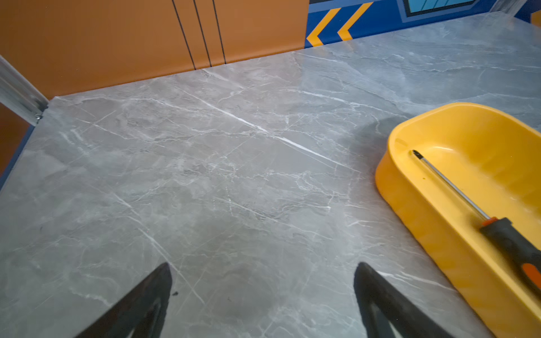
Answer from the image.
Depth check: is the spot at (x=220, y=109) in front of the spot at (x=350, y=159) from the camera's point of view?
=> no
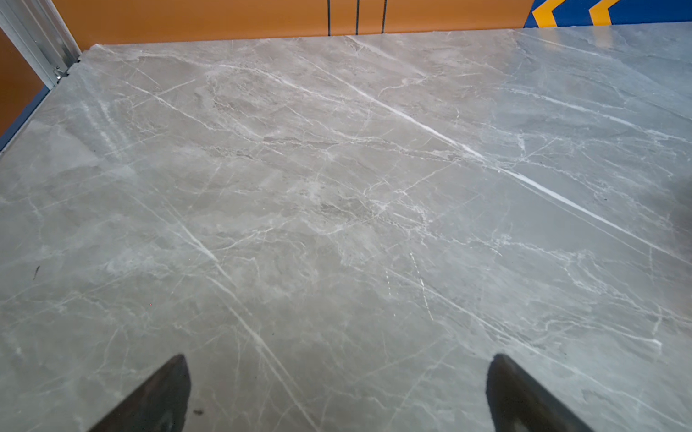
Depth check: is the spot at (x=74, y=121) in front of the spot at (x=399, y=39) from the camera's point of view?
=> yes
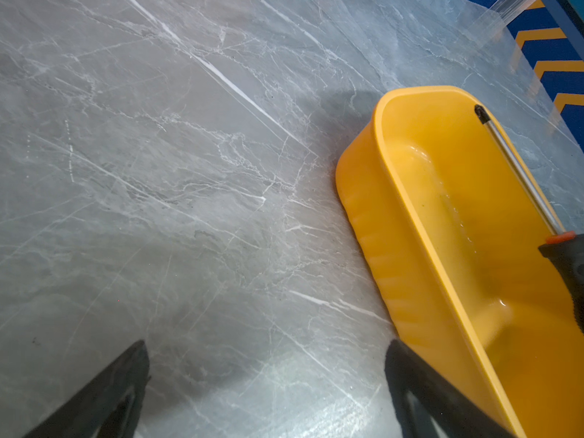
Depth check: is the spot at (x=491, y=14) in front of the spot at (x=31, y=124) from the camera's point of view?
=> no
